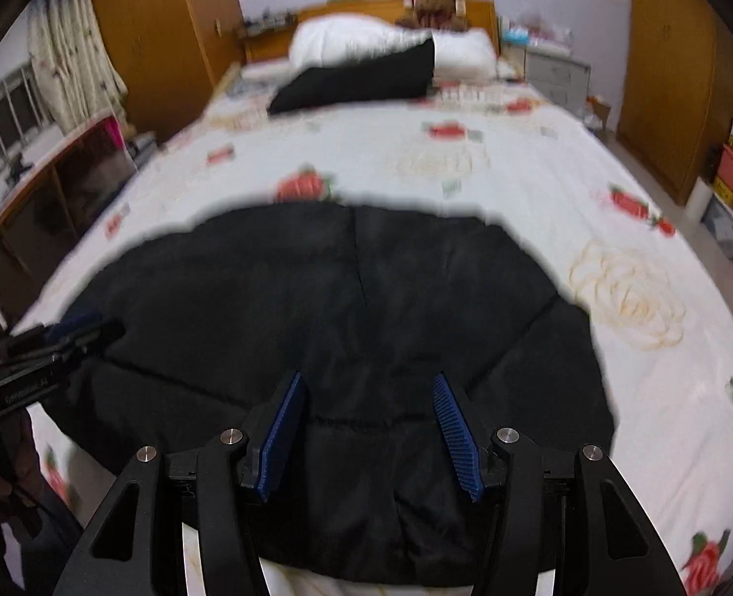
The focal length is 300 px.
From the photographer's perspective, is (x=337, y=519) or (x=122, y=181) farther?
(x=122, y=181)

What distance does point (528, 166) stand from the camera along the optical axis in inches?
17.47

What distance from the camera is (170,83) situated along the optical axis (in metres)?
1.029

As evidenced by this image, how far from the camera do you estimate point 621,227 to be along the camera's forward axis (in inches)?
12.66

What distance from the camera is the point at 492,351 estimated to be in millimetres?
117

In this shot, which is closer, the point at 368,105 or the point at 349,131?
the point at 349,131

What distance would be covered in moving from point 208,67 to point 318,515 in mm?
1718

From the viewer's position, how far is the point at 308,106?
774 mm

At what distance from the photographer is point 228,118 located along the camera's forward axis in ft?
3.105

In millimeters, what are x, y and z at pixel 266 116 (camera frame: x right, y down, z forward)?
(-335, -608, 838)

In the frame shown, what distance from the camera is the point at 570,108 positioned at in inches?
39.43

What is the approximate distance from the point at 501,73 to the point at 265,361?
56.26 inches

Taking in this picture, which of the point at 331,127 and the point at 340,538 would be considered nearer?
the point at 340,538

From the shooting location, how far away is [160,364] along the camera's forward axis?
0.112 m

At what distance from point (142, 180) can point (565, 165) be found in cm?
114.8

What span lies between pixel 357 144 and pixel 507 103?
1.777ft

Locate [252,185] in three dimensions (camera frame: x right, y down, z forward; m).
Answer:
(-0.212, -0.210, 0.504)

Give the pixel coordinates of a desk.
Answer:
(52, 179)
